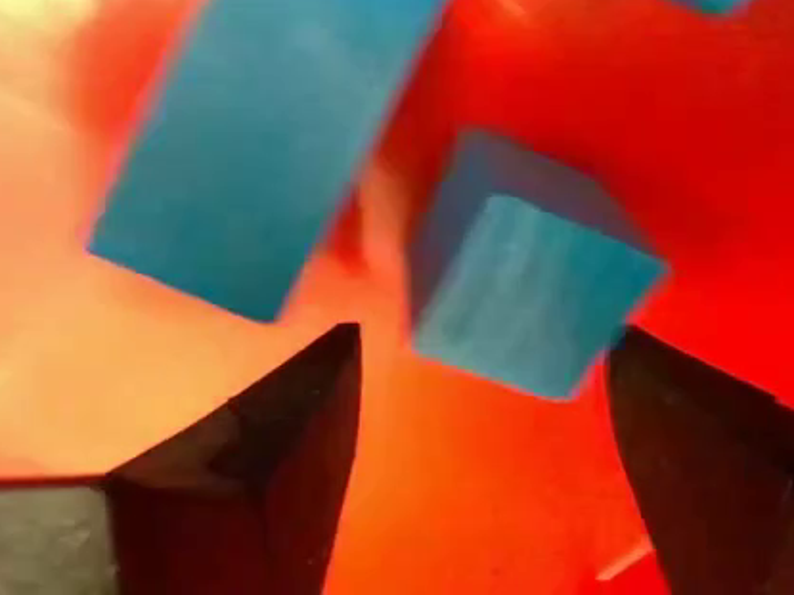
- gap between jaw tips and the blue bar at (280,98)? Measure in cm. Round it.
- 6 cm
